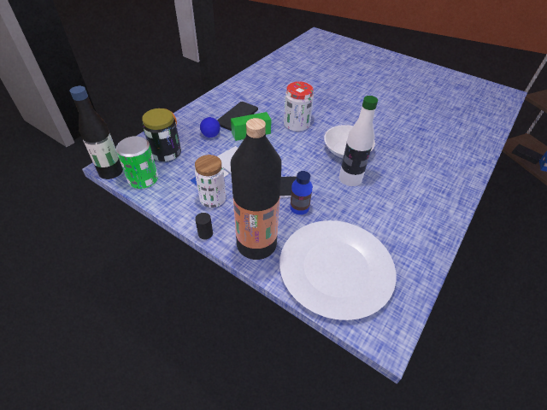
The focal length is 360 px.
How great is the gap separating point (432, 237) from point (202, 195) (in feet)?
1.735

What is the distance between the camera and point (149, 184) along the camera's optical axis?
0.886m

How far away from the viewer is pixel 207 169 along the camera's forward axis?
30.42 inches

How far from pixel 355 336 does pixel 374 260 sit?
6.69 inches

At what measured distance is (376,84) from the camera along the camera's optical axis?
126.3cm

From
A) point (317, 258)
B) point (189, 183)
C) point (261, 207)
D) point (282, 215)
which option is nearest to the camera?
point (261, 207)

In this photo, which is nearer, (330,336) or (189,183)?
(330,336)

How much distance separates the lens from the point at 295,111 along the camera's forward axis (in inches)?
39.88

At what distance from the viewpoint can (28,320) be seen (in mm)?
1368

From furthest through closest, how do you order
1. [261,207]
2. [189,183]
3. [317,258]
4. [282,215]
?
[189,183]
[282,215]
[317,258]
[261,207]

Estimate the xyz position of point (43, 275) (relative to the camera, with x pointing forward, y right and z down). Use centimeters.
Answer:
(149.9, -95.4, 29.2)

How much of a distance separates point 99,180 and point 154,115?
214 millimetres

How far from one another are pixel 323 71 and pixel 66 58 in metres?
1.378

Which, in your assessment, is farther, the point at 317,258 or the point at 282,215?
the point at 282,215

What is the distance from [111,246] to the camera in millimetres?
1607

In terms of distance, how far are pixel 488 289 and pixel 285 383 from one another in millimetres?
939

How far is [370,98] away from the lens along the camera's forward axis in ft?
2.527

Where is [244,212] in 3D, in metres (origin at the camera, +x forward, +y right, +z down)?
(0.656, -0.052, 0.013)

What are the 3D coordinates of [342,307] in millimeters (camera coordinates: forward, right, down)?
(684, 130, 193)

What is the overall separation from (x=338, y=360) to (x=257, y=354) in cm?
29.0

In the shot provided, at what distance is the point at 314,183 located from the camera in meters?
0.923

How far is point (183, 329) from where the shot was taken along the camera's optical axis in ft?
4.476
